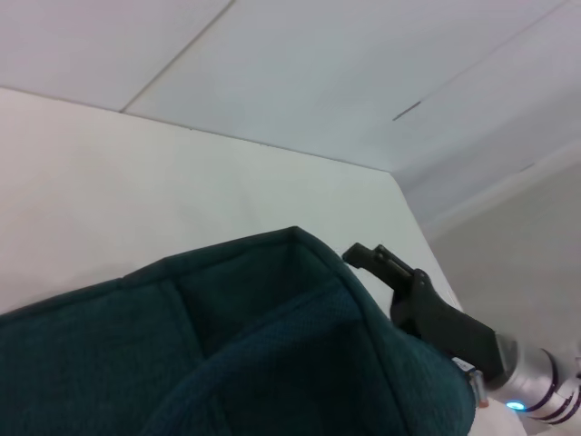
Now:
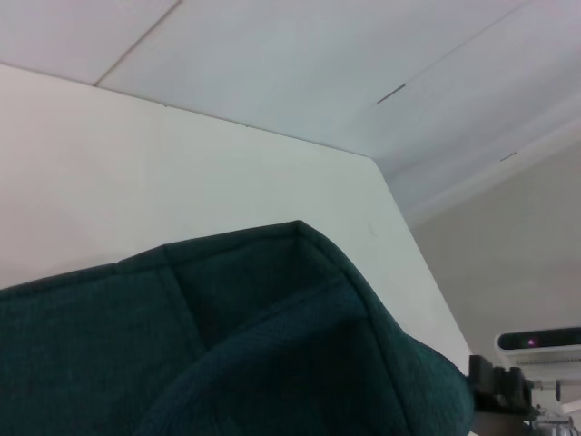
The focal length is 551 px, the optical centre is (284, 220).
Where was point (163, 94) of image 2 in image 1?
[186, 117]
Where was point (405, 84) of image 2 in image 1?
[421, 100]
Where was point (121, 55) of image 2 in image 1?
[146, 83]
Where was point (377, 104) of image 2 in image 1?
[393, 120]
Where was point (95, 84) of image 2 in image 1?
[122, 111]
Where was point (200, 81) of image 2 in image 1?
[221, 104]
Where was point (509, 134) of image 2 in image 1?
[526, 146]
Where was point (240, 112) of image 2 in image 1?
[259, 132]
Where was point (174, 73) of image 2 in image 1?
[197, 97]
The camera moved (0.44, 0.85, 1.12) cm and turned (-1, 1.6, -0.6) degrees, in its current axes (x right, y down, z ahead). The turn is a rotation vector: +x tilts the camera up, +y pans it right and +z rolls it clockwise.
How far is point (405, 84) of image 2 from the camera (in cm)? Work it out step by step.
In image 1: (421, 100)
Lens distortion: small
With the camera's turn undone = (421, 100) rotated by (1, -1.6, 0.6) degrees = (407, 92)
Shift in y = 92 − 84 = 8 px, too small to triangulate
Depth by eye ≈ 69.4 cm
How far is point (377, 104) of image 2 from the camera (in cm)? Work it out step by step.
In image 1: (393, 120)
Lens distortion: small
With the camera's turn undone = (393, 120) rotated by (1, -1.6, 0.6) degrees = (379, 112)
Shift in y = 112 − 104 = 8 px, too small to triangulate
Depth by eye ≈ 72.4 cm
